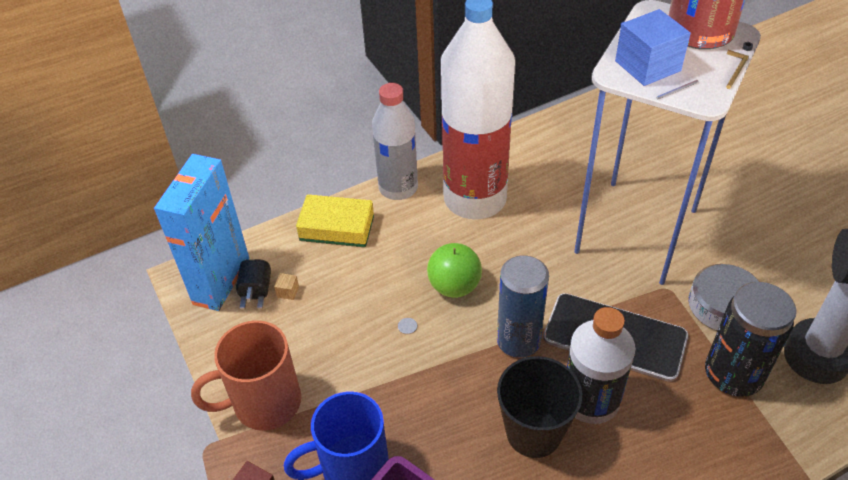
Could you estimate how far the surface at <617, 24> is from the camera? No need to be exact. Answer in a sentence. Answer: The distance from the camera to the surface at <617, 24> is 226 cm.
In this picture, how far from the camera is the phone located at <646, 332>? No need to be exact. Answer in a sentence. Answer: The phone located at <646, 332> is at a depth of 102 cm.
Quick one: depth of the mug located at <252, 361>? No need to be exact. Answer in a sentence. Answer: Looking through the camera, the mug located at <252, 361> is about 98 cm away.
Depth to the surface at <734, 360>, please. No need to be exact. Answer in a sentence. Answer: The camera's distance to the surface at <734, 360> comes out to 92 cm.
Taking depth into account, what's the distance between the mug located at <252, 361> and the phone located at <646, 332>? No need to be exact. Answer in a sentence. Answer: The actual distance between the mug located at <252, 361> and the phone located at <646, 332> is close to 47 cm.
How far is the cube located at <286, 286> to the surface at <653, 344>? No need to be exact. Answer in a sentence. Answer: The estimated distance from the surface at <653, 344> to the cube located at <286, 286> is 45 cm.
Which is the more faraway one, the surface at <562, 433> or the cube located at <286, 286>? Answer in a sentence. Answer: Out of the surface at <562, 433> and the cube located at <286, 286>, the one further from the camera is the cube located at <286, 286>.
